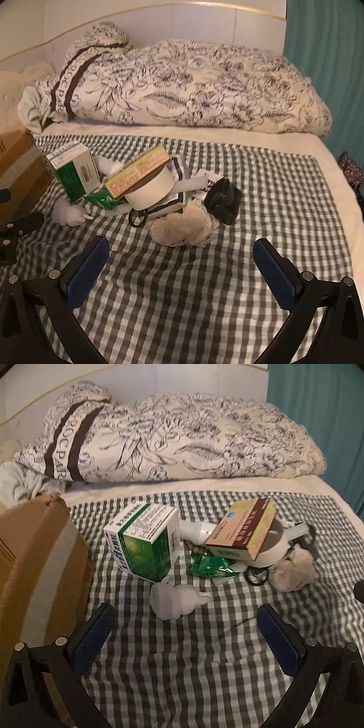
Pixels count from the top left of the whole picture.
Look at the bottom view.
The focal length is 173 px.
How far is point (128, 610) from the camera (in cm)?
22.7
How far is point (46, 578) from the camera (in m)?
0.134
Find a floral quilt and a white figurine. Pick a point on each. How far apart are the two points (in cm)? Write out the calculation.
Floral quilt: pixel (192, 439), depth ≈ 38.2 cm
White figurine: pixel (175, 599), depth ≈ 20.4 cm
Difference in the image plane ≈ 36.2 cm
Depth difference = 38.2 - 20.4 = 17.8 cm
Distance = √(difference in the image plane² + depth difference²) = √(36.2² + 17.8²) = 40.3 cm
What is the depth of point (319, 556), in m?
0.282
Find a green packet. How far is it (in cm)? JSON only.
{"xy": [211, 567], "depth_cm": 23.6}
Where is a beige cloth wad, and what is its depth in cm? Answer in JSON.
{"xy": [293, 571], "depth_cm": 23.9}
